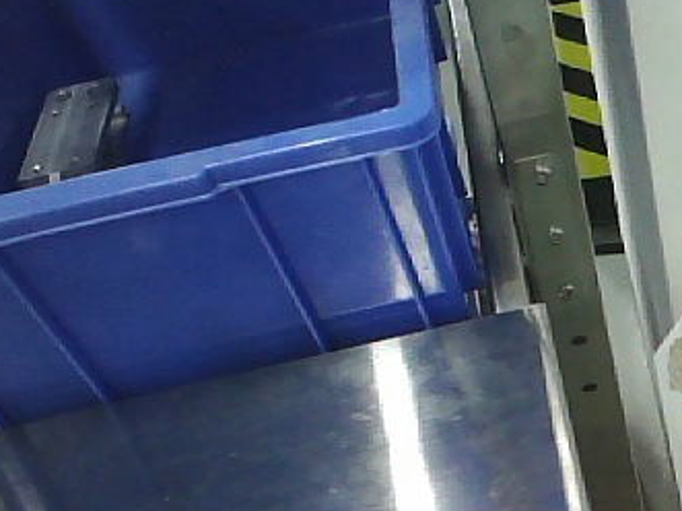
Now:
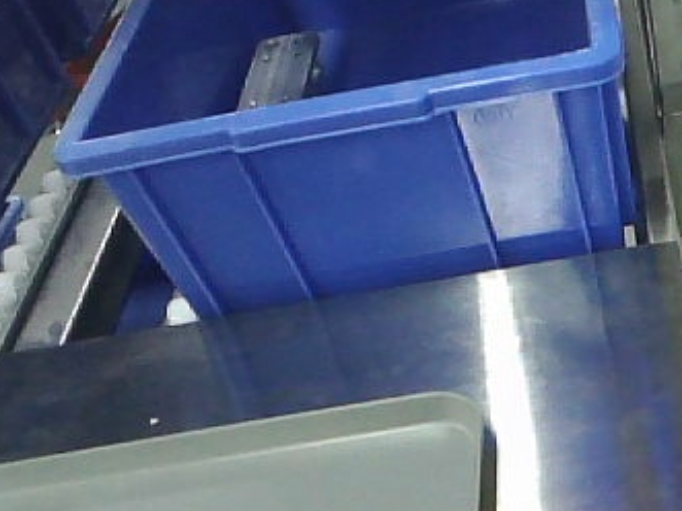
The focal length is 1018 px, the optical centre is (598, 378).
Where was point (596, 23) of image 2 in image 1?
[405, 76]
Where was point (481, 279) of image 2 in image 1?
[302, 367]
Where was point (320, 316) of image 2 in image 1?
[116, 420]
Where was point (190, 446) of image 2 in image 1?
out of view
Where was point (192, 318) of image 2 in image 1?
out of view
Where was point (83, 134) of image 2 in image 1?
out of view
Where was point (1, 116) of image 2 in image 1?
out of view
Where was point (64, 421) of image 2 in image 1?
out of view
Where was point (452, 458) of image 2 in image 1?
out of view
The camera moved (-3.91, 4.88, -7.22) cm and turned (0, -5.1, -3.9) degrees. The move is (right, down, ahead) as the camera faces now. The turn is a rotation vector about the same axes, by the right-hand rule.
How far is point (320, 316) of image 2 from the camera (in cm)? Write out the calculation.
Same point in image 1: (116, 420)
Lens distortion: small
With the camera's turn undone = (116, 420) rotated by (0, 5.1, 3.9) degrees = (221, 390)
Disparity in x = 221 - 320 = -99 px
Pixels from centre = 221 - 598 = -377 px
Depth = (focal length * move right - pixels from centre * move ahead) / disparity = (1018 * (-3.91) - (-377) * (-7.22)) / (-99) = (-3980.38 - 2721.94) / (-99) = -6702.32 / (-99) = 67.7 cm
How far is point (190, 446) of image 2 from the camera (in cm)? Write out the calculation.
Same point in image 1: out of view, so can't triangulate
Depth ~ 57.6 cm
